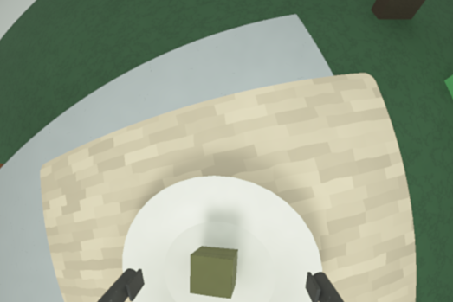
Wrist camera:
Quick one: fingertip distance to the block at (213, 272)? Use a full sentence.

Measured from the fingertips, the block at (213, 272) is 91 millimetres away.

Quick one: fingertip distance to the plate at (261, 269)? Use a full sentence.

Measured from the fingertips, the plate at (261, 269) is 136 millimetres away.

Quick one: fingertip distance to the spot at (257, 208)? Use a full sentence.

Measured from the fingertips, the spot at (257, 208) is 127 millimetres away.

Quick one: fingertip distance to the spot at (128, 125)? Use a full sentence.

Measured from the fingertips, the spot at (128, 125) is 263 millimetres away.

